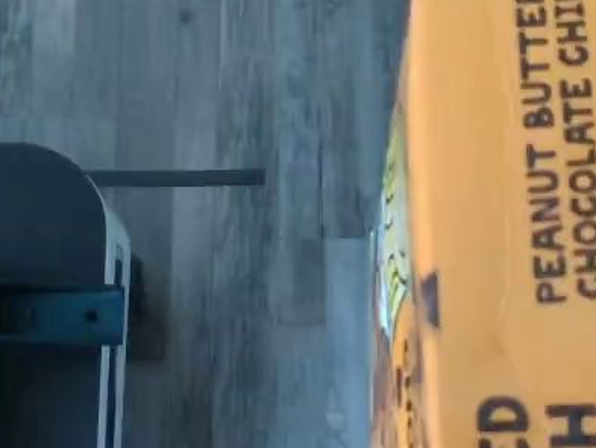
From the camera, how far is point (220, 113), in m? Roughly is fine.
1.07 metres
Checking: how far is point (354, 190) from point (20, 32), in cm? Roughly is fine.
43 centimetres
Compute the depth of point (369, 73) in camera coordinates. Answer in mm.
1086 millimetres
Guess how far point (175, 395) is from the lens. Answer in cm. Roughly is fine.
99 centimetres
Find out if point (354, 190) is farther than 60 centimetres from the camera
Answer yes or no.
Yes
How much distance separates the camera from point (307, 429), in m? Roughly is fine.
0.98 metres
